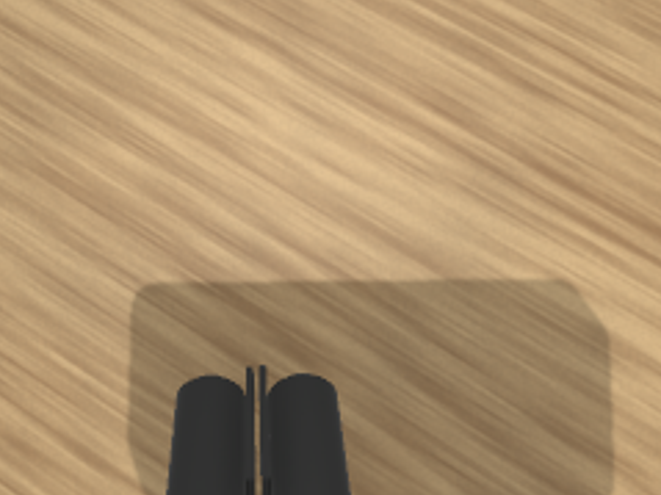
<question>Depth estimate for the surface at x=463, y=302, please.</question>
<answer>The image puts the surface at x=463, y=302 at a depth of 0.119 m.</answer>
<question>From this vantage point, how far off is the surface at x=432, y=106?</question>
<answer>The surface at x=432, y=106 lies at roughly 0.120 m from the camera.</answer>
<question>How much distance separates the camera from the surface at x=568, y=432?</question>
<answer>The depth of the surface at x=568, y=432 is 0.119 m.</answer>
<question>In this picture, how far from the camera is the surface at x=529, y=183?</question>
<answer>In this image, the depth of the surface at x=529, y=183 is roughly 0.120 m.</answer>
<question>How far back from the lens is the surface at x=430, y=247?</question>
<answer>The z-distance from the camera to the surface at x=430, y=247 is 0.119 m.</answer>
